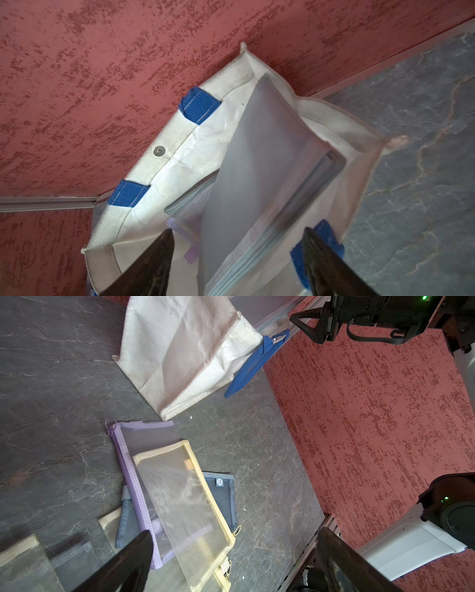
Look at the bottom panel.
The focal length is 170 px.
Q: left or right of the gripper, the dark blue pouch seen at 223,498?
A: left
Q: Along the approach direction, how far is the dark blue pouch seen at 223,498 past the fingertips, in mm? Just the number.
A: 224
